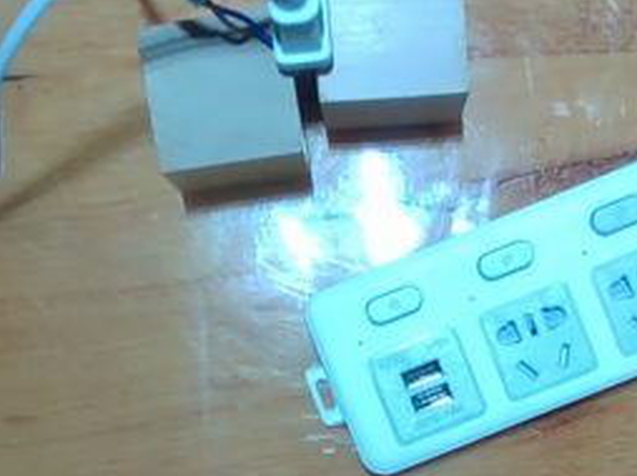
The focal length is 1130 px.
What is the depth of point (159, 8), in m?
0.424
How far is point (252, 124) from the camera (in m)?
0.375
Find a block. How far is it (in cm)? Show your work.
Location: (394, 86)
Edge pixels: (334, 41), (464, 34)
Apparent span = √((464 - 334)² + (41 - 34)²) = 130 px
Physical span ≈ 4.3 cm
Depth = focal length × physical span / apparent span = 1130 × 4.3 / 130 = 37.4 cm
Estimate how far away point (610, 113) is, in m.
0.425
